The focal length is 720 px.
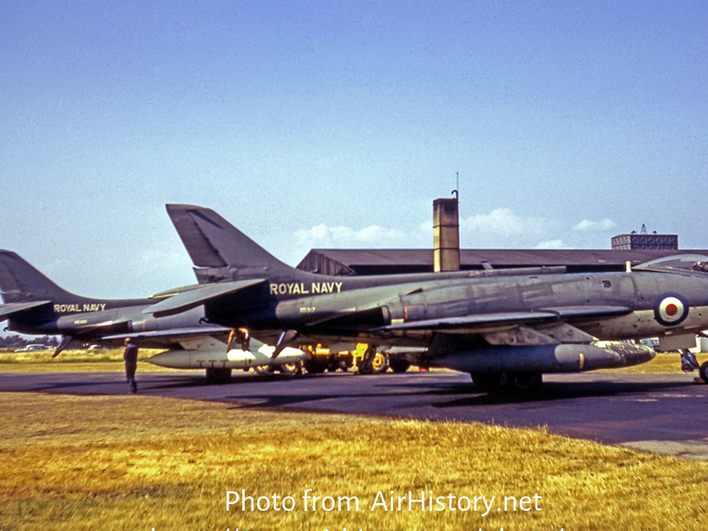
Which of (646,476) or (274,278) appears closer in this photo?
(646,476)

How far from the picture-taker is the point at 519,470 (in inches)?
332

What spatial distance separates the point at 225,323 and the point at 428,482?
42.0 ft

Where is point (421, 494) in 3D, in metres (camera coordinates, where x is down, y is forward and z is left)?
(2.32, 7.30, -0.68)

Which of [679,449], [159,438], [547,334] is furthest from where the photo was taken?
[547,334]

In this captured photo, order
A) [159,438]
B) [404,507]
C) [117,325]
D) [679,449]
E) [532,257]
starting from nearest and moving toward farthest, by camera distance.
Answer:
[404,507] < [679,449] < [159,438] < [117,325] < [532,257]

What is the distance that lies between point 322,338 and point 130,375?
8.91 meters

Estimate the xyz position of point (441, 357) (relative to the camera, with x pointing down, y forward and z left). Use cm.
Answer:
(250, 1956, -238)

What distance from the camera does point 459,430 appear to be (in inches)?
475

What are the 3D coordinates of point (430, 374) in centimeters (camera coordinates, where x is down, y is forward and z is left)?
(541, 3582, -382)

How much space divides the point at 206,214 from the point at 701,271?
587 inches

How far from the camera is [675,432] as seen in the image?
11280mm

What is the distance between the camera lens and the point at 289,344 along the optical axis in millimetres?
21617

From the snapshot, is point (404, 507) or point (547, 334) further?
point (547, 334)

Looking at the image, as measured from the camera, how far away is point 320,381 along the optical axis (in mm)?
28604

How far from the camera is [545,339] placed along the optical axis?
1899cm

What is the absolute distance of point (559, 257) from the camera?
6863 centimetres

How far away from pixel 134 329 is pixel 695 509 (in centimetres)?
2687

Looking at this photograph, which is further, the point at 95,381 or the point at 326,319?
the point at 95,381

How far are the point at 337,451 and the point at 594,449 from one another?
3567mm

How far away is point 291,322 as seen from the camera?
19.7 metres

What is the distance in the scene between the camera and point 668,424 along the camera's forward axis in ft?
40.4

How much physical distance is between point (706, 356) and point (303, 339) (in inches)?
1561
